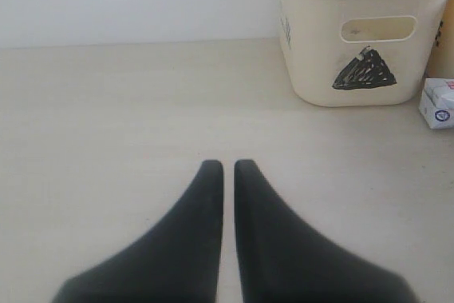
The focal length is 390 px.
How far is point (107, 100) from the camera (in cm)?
52.2
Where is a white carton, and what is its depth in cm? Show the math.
Position in the image: (451, 102)
Opposite edges: (453, 79), (453, 127)
Span in pixels = 127 - 79 = 48 px
True span ~ 5.2 cm
Depth = focal length * true span / span in pixels = 390 * 5.2 / 48 = 42.2 cm
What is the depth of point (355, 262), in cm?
6.3
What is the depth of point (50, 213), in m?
0.359
